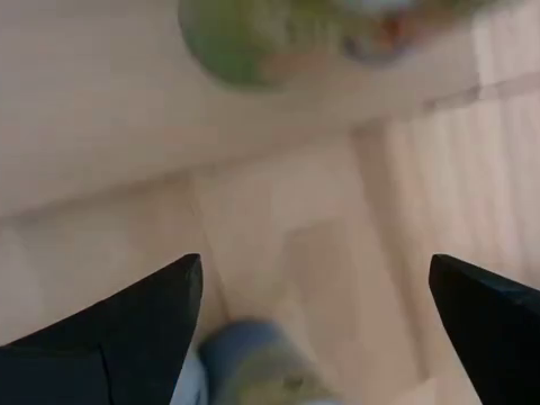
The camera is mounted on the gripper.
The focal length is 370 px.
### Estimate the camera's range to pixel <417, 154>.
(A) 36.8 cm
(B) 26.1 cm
B

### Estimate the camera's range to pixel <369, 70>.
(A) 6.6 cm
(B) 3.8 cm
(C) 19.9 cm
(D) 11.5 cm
C

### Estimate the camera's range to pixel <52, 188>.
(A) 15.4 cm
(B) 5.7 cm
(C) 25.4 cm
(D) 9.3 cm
A

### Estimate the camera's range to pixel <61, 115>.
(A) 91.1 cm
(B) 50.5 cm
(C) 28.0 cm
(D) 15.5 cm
D

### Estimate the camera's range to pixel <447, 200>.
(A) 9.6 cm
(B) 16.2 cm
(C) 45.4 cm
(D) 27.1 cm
D

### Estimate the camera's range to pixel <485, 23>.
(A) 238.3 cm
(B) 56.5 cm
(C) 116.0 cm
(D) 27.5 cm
D

